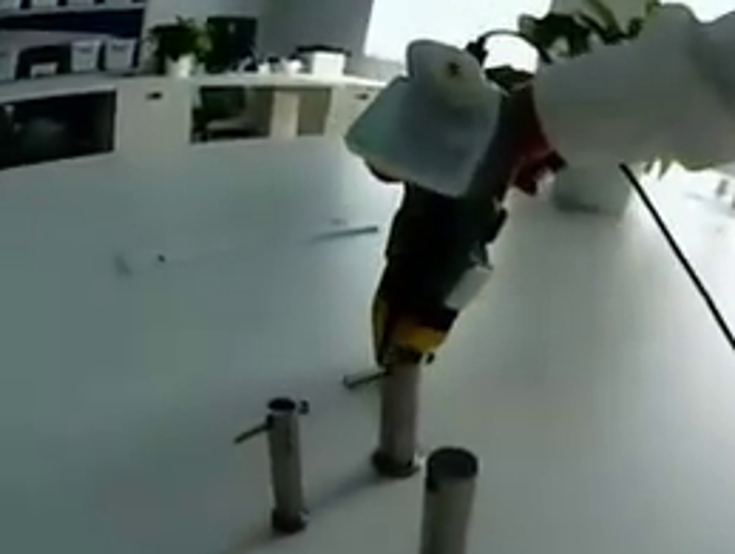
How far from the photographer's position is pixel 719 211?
113.0 centimetres

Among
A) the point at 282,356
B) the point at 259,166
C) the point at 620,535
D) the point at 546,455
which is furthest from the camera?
the point at 259,166

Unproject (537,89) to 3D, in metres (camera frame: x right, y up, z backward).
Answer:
(0.090, 0.108, -0.320)

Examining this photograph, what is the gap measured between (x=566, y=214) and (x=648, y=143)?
59.5 centimetres

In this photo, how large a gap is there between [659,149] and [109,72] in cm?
542.1

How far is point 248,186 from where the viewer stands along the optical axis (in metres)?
0.851

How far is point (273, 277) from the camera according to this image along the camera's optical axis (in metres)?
0.544

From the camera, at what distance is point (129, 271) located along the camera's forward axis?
53.5 centimetres

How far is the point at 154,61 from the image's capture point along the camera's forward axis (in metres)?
3.371

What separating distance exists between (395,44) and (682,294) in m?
3.935

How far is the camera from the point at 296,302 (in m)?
0.492

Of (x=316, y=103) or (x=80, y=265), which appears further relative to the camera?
(x=316, y=103)

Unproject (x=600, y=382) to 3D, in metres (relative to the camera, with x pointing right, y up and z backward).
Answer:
(0.166, -0.075, -0.404)

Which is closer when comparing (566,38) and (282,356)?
(282,356)

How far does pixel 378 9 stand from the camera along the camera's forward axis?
14.069 feet

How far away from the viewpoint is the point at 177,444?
0.314 meters

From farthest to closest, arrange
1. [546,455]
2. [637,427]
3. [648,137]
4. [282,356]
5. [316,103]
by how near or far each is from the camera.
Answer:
[316,103], [282,356], [637,427], [546,455], [648,137]

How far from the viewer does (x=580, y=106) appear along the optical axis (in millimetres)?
304

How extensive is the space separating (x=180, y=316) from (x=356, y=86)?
313.4cm

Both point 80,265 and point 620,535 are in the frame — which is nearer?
point 620,535

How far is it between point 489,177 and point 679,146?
0.105 meters

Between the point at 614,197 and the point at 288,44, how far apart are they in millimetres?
5051

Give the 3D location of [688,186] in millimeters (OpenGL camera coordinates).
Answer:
(801, 253, -1372)
